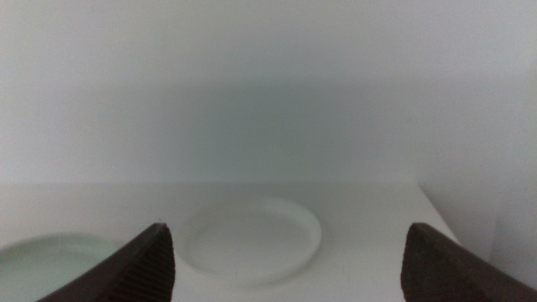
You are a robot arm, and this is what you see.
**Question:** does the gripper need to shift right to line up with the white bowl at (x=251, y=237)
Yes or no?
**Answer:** No

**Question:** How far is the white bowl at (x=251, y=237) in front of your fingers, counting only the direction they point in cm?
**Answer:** 32.8 centimetres

